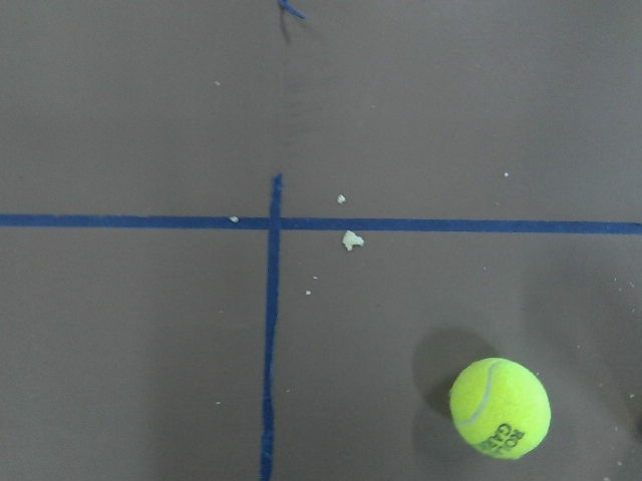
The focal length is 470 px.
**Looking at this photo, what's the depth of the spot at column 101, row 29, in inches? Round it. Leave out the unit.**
14

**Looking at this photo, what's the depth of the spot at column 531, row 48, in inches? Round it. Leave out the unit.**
15

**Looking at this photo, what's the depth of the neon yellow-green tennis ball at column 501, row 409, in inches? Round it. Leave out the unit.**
12

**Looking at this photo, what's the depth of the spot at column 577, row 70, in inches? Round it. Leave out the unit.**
15

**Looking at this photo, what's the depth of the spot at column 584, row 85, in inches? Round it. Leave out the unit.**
15

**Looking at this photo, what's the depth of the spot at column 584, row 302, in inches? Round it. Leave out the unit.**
15

